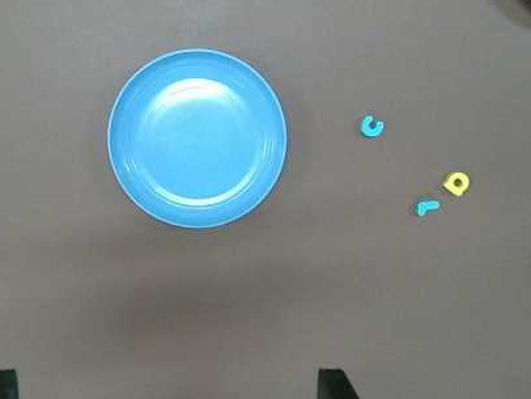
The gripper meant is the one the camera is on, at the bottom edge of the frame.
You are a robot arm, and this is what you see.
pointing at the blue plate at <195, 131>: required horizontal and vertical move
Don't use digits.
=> right zero centimetres, then up nine centimetres
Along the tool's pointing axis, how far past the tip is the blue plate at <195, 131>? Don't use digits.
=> forty-two centimetres
